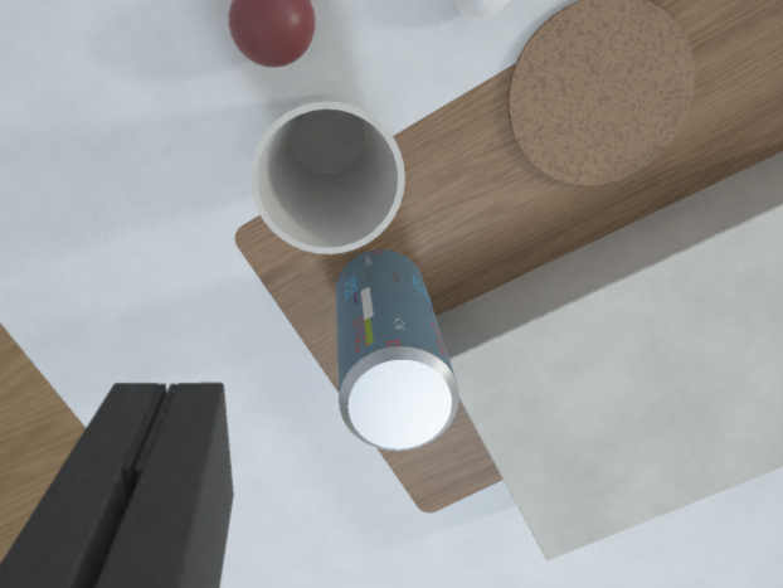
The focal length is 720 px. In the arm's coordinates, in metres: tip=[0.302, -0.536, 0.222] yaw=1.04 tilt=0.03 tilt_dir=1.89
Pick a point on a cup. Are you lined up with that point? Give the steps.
Cup: at (327, 176)
Where the gripper would land: (276, 144)
Gap right in the picture ~ 0.025 m
Gap up in the picture ~ -0.028 m
Picture right, in the arm's axes = (cos(yaw), sin(yaw)) = (cos(1.04), sin(1.04)) = (0.506, 0.862)
Picture up, in the arm's axes = (-sin(yaw), cos(yaw)) = (-0.862, 0.506)
Move = gap right * picture right + gap up * picture up = 0.025 * (0.506, 0.862) + (-0.028) * (-0.862, 0.506) = (0.037, 0.007) m
Goal = tip + move = (0.302, -0.536) + (0.037, 0.007) = (0.339, -0.529) m
Distance to move = sqrt(0.037**2 + 0.007**2) = 0.038 m
Lined up (within 0.02 m)? 0.038 >= 0.02, so no
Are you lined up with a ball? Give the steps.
Ball: at (272, 29)
Where the gripper would land: (276, 144)
Gap right in the picture ~ 0.000 m
Gap up in the picture ~ 0.050 m
Picture right, in the arm's axes = (cos(yaw), sin(yaw)) = (cos(1.04), sin(1.04)) = (0.506, 0.862)
Picture up, in the arm's axes = (-sin(yaw), cos(yaw)) = (-0.862, 0.506)
Move = gap right * picture right + gap up * picture up = 0.000 * (0.506, 0.862) + 0.050 * (-0.862, 0.506) = (-0.043, 0.025) m
Goal = tip + move = (0.302, -0.536) + (-0.043, 0.025) = (0.259, -0.511) m
Distance to move = sqrt((-0.043)**2 + 0.025**2) = 0.050 m
Lined up (within 0.02 m)? 0.050 >= 0.02, so no
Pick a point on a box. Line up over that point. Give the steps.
Box: at (680, 349)
Where the gripper would land: (276, 144)
Gap right in the picture ~ 0.216 m
Gap up in the picture ~ -0.115 m
Picture right, in the arm's axes = (cos(yaw), sin(yaw)) = (cos(1.04), sin(1.04)) = (0.506, 0.862)
Picture up, in the arm's axes = (-sin(yaw), cos(yaw)) = (-0.862, 0.506)
Move = gap right * picture right + gap up * picture up = 0.216 * (0.506, 0.862) + (-0.115) * (-0.862, 0.506) = (0.208, 0.128) m
Goal = tip + move = (0.302, -0.536) + (0.208, 0.128) = (0.510, -0.408) m
Distance to move = sqrt(0.208**2 + 0.128**2) = 0.244 m
Lined up before the move (within 0.02 m)? 0.244 >= 0.02, so no
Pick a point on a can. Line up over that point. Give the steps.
Can: at (390, 354)
Where the gripper would land: (276, 144)
Gap right in the picture ~ 0.050 m
Gap up in the picture ~ -0.075 m
Picture right, in the arm's axes = (cos(yaw), sin(yaw)) = (cos(1.04), sin(1.04)) = (0.506, 0.862)
Picture up, in the arm's axes = (-sin(yaw), cos(yaw)) = (-0.862, 0.506)
Move = gap right * picture right + gap up * picture up = 0.050 * (0.506, 0.862) + (-0.075) * (-0.862, 0.506) = (0.090, 0.005) m
Goal = tip + move = (0.302, -0.536) + (0.090, 0.005) = (0.392, -0.531) m
Distance to move = sqrt(0.090**2 + 0.005**2) = 0.090 m
Lined up before the move (within 0.02 m)? 0.090 >= 0.02, so no
